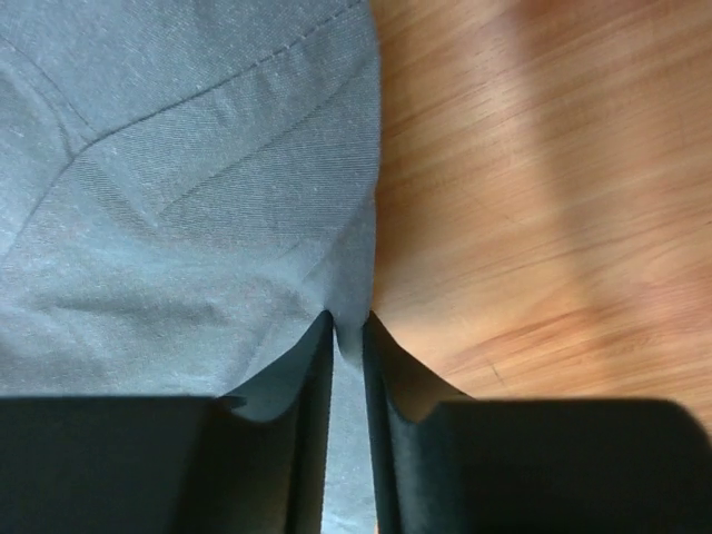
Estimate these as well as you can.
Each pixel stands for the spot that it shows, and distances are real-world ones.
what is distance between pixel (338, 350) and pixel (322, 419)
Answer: 60mm
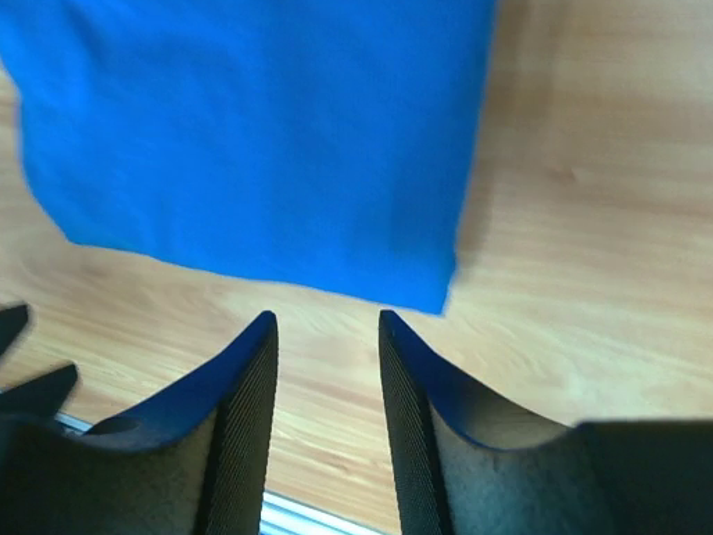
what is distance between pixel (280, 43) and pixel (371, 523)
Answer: 299mm
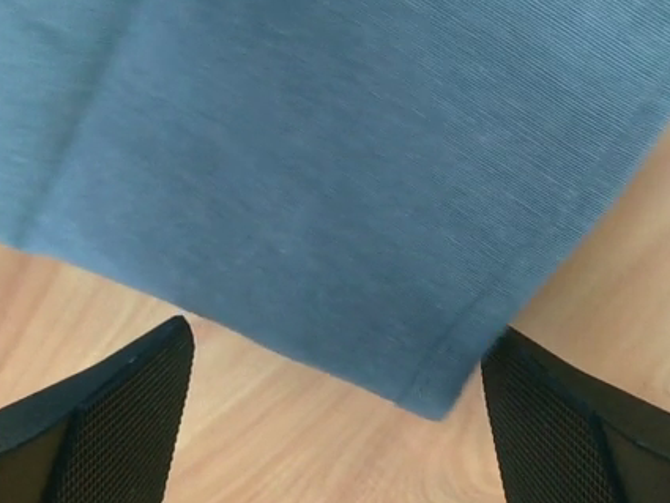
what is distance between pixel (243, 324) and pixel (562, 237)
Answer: 79mm
